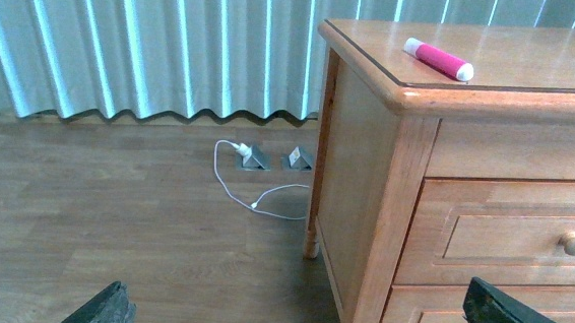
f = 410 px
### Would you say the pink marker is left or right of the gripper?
Right.

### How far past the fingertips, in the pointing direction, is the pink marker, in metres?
0.315 meters.

